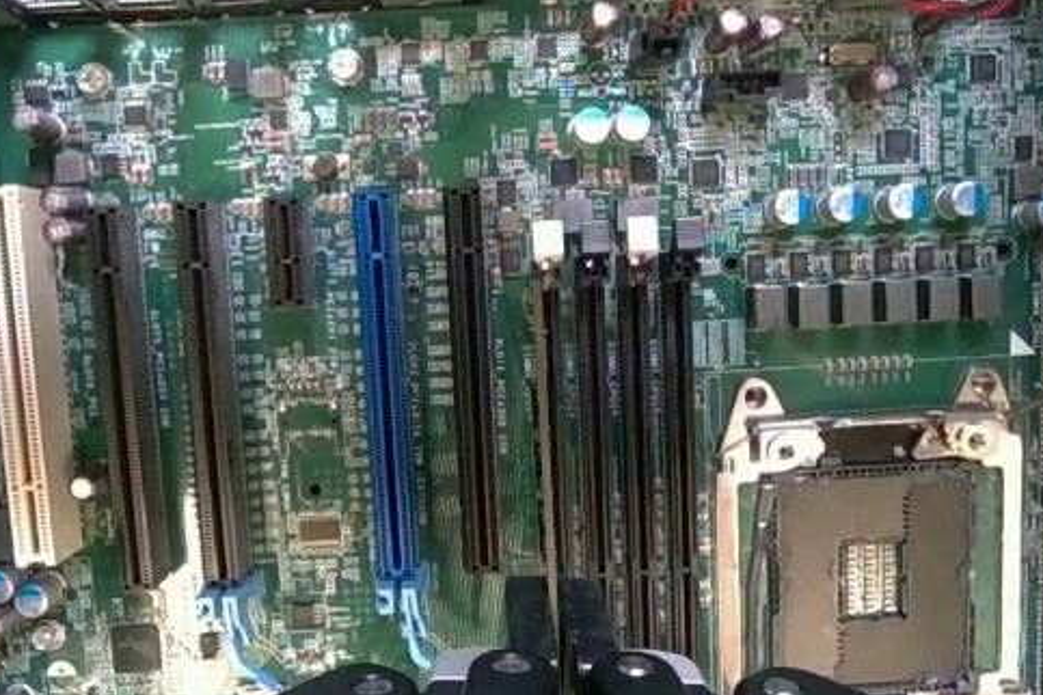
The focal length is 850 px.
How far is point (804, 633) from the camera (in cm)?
21.0
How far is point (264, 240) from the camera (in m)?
0.195
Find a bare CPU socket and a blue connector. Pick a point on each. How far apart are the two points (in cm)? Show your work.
Bare CPU socket: pixel (867, 562), depth ≈ 20.9 cm
Blue connector: pixel (381, 400), depth ≈ 19.8 cm
Difference in the image plane ≈ 12.5 cm
Depth difference = 20.9 − 19.8 = 1.1 cm
Straight-line distance = √(difference in the image plane² + depth difference²) = √(12.5² + 1.1²) = 12.5 cm
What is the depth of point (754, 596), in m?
0.209
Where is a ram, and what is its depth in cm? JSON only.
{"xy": [551, 465], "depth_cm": 20.5}
